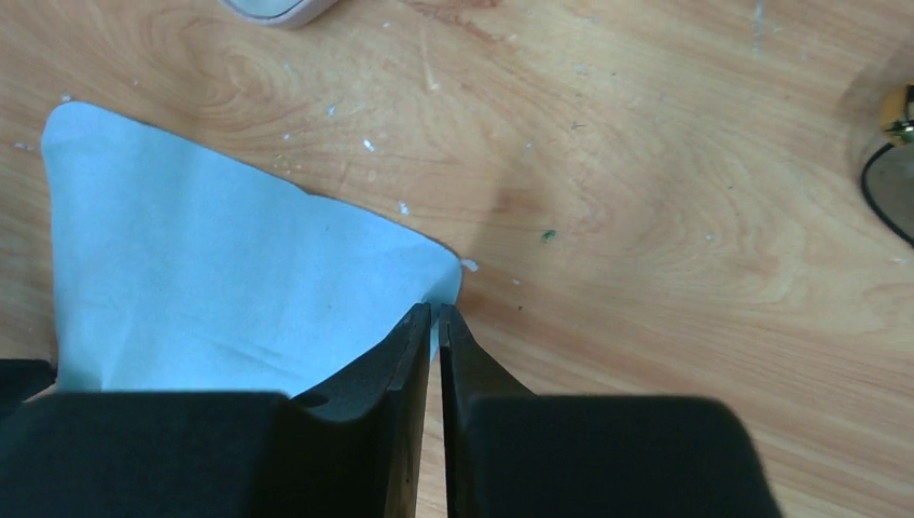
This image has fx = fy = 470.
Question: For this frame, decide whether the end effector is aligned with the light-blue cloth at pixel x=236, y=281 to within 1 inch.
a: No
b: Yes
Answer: a: No

